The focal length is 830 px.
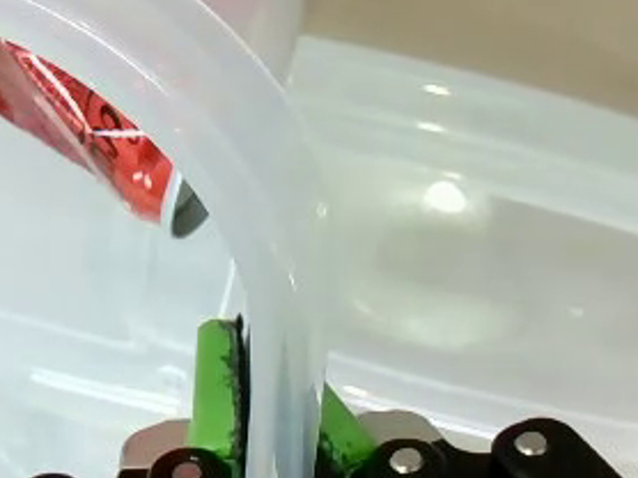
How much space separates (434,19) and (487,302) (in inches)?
4.71

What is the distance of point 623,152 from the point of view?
267 mm

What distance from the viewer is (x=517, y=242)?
1.009ft

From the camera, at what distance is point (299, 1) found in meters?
0.264

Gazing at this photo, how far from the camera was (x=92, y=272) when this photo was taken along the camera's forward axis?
32.4 centimetres

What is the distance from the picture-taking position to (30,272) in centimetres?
32.8

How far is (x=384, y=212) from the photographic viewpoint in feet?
1.019

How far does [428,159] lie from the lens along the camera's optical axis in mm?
287

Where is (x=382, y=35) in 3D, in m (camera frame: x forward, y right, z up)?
(0.269, 0.021, 0.067)

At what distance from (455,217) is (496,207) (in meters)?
0.016

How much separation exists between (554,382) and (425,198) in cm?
10.8

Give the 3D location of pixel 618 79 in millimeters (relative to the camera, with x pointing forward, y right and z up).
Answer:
(263, 101, 52)

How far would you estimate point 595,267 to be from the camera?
0.309 m

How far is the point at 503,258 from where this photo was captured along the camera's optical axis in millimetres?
313

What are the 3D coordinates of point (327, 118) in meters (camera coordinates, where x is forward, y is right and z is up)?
(0.286, 0.003, 0.041)
